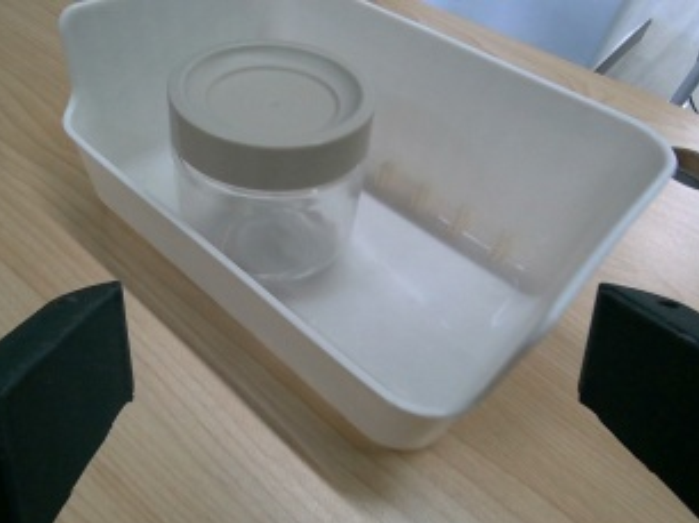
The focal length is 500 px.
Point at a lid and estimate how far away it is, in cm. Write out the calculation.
Pixel: (272, 108)
Opposite edges: (172, 115), (371, 115)
Size in the image = 371 - 172 = 199 px
Real size ~ 7.1 cm
Distance from the camera = focal length * real size / size in the image = 500 * 7.1 / 199 = 17.8 cm
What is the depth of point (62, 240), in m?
0.249
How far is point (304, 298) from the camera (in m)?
0.234
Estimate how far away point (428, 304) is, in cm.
23.7
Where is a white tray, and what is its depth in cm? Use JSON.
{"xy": [517, 174], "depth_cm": 23.0}
